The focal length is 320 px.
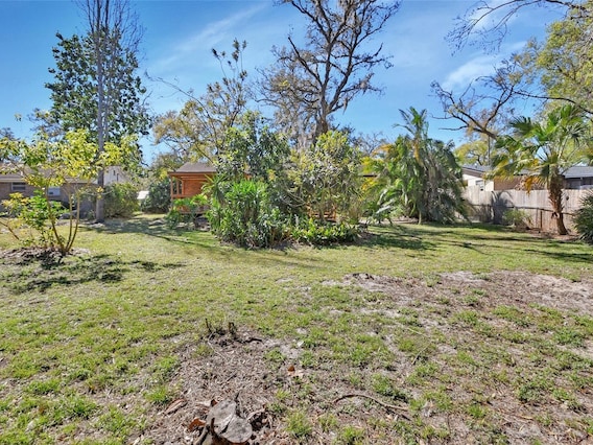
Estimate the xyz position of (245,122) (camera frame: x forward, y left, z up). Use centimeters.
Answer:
(1073, 167, 329)

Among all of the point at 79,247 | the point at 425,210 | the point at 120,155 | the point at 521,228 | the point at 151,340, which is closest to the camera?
the point at 151,340

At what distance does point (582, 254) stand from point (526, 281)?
3.25m

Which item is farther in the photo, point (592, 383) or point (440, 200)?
point (440, 200)

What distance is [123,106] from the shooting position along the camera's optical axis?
18.9 metres

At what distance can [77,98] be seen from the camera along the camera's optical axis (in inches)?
690

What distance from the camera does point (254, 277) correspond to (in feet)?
18.0

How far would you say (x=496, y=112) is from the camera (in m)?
16.6

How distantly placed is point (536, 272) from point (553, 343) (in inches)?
127

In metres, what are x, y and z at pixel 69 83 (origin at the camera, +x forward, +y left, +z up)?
(17.70, 12.37, 7.60)

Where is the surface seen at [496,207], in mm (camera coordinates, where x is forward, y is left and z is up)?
(14195, -8738, 661)

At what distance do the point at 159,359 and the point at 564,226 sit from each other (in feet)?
40.6

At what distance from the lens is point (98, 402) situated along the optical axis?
2.24 meters

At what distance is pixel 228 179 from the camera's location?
10250mm

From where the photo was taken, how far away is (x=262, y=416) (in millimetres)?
2109

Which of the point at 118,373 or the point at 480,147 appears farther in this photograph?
the point at 480,147

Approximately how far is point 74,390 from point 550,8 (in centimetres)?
1071

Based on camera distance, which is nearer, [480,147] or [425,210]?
[425,210]

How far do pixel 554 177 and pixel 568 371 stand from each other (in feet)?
30.6

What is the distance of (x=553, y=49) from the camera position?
10820mm

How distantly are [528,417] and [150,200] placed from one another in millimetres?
24436

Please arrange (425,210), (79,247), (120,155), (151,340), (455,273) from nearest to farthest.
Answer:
(151,340) < (455,273) < (120,155) < (79,247) < (425,210)

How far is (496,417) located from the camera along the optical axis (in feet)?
6.95
